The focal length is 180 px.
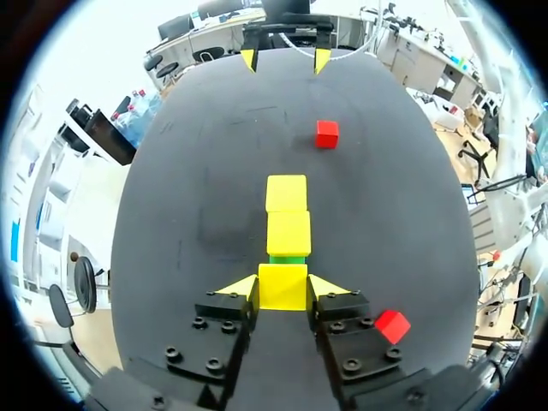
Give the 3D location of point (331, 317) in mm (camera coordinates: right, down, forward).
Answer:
(22, 47, 67)

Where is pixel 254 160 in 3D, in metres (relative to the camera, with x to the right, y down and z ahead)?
(-0.041, -0.072, 0.258)

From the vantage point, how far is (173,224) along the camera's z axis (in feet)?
0.758

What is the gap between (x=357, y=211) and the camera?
0.220 m

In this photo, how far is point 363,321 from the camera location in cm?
6.0

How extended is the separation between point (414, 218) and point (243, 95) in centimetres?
39.4

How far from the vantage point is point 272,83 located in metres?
0.336

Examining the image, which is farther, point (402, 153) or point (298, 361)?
point (402, 153)

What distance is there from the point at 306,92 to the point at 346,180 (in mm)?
217

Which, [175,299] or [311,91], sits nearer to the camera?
[175,299]

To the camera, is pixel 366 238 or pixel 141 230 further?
pixel 141 230

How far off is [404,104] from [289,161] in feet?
1.100

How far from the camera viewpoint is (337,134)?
0.229 meters

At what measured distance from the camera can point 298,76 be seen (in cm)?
34.2

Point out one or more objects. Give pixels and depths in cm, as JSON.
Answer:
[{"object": "green cube", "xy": [286, 258], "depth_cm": 12.7}]

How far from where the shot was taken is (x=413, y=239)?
20.0 centimetres

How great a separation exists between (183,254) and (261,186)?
144 millimetres

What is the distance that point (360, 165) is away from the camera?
0.244 meters
